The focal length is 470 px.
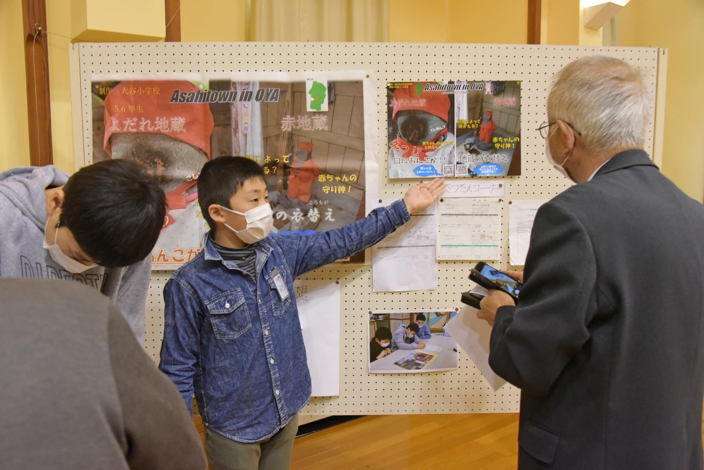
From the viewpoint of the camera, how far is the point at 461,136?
183 centimetres

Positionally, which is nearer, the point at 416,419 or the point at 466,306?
the point at 466,306

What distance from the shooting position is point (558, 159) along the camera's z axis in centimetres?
118

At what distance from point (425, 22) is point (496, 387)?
3462 mm

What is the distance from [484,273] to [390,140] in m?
0.67

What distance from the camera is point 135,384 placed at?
0.59 m

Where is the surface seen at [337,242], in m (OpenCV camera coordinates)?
(-0.05, 0.03, 1.68)

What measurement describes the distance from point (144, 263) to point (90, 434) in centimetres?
113

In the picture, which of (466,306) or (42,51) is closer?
(466,306)

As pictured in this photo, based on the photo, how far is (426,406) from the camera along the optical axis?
1928mm

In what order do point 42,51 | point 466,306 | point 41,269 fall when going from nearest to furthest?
1. point 41,269
2. point 466,306
3. point 42,51

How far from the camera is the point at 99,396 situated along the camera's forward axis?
1.72ft

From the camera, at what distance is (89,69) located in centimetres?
181

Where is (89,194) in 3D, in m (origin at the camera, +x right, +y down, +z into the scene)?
(-0.63, -0.10, 1.14)

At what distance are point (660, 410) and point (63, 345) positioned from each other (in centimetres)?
110

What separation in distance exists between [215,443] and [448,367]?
36.6 inches

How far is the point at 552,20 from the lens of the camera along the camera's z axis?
12.0ft

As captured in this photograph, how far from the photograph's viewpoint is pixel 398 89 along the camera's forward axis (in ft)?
5.93

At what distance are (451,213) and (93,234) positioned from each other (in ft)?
4.10

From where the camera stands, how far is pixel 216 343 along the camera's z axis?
151cm

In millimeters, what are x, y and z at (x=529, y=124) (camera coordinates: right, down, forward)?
(695, -434, 1844)

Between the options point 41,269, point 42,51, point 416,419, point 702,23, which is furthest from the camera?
point 702,23

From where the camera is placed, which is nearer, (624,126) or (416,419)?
(624,126)
